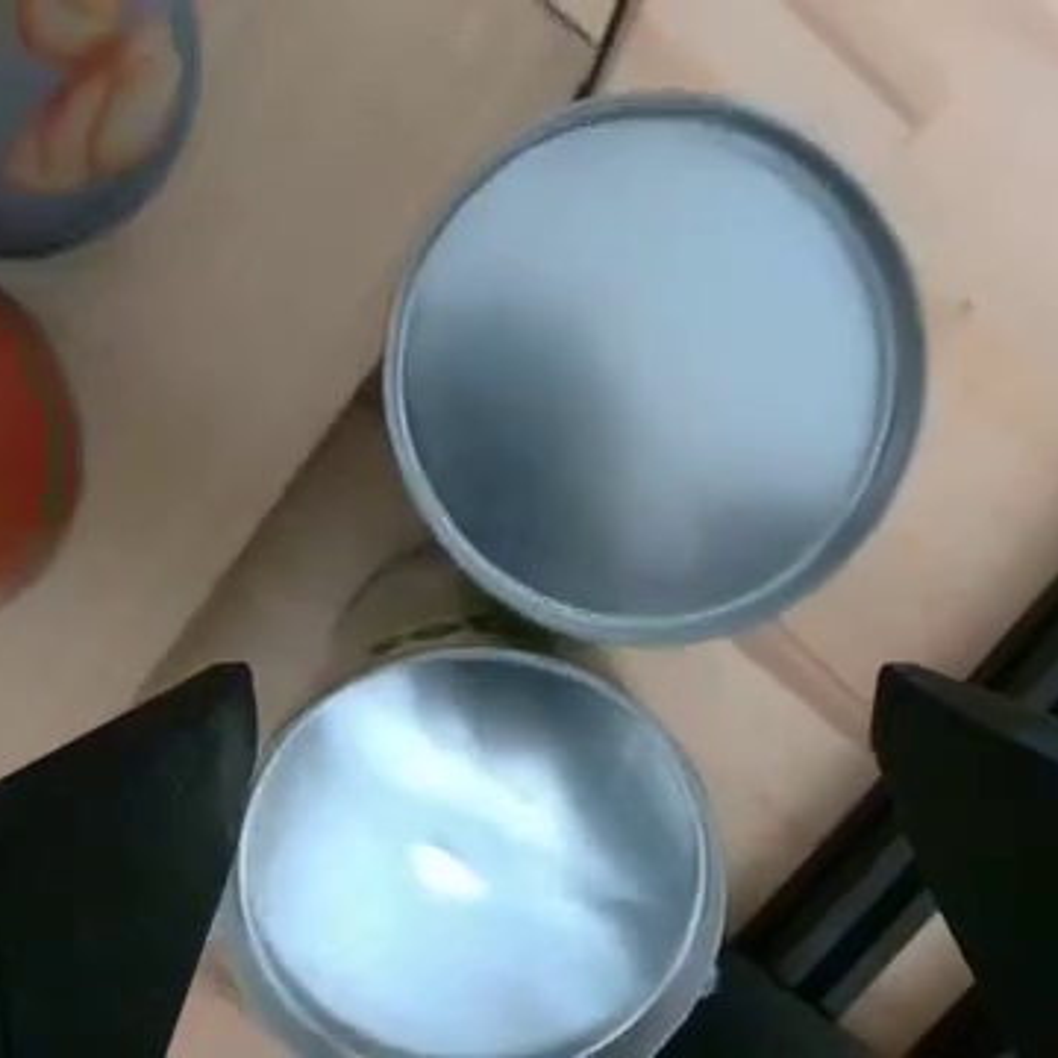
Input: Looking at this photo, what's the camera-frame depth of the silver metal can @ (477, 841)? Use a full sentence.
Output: Judging by eye, the silver metal can @ (477, 841) is 125 millimeters from the camera.
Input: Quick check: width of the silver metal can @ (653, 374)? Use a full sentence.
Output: The real width of the silver metal can @ (653, 374) is roughly 68 millimeters.
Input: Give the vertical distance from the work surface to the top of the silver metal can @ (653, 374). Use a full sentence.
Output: Measured up from the work surface, the highest point of the silver metal can @ (653, 374) is at 98 millimeters.
